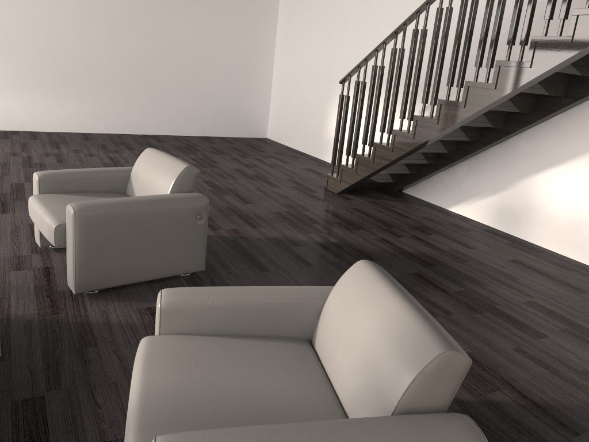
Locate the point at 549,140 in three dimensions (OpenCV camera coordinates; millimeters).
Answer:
(2331, -553, 4658)

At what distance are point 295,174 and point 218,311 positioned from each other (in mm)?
5027

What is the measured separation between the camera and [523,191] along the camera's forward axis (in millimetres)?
4912

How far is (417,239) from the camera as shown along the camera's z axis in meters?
4.60

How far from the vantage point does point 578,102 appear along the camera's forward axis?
4331 millimetres

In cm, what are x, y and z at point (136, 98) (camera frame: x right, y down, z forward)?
(-264, -172, 849)

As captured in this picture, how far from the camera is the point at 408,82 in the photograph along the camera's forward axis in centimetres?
486

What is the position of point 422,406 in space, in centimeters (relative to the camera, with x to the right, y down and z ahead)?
(34, 55, 136)

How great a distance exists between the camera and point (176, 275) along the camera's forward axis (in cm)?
330

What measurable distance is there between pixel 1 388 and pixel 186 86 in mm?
7325

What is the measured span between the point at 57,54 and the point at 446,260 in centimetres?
664

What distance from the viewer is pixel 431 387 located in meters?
1.35

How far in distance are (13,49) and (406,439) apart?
8151 millimetres

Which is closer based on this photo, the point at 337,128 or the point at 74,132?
the point at 337,128

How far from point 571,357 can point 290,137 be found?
669 cm

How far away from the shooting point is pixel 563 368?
2689 millimetres

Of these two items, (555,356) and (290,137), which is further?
(290,137)

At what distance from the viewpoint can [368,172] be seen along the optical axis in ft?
17.8

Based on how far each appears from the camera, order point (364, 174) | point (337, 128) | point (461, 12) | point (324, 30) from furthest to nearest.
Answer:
point (324, 30)
point (337, 128)
point (364, 174)
point (461, 12)

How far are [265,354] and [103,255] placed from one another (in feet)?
4.86

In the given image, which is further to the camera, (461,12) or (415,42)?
(415,42)

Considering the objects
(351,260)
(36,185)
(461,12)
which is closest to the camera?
(36,185)

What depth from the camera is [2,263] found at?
10.5ft
